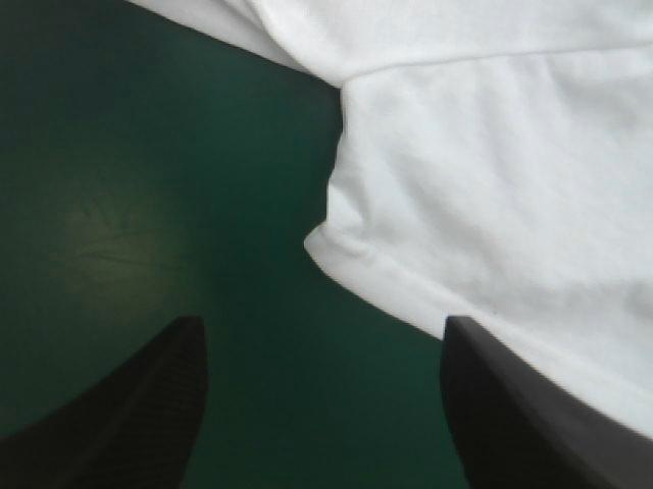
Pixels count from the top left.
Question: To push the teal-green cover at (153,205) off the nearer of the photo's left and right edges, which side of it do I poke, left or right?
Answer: right

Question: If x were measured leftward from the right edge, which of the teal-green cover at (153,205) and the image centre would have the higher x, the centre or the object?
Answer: the object

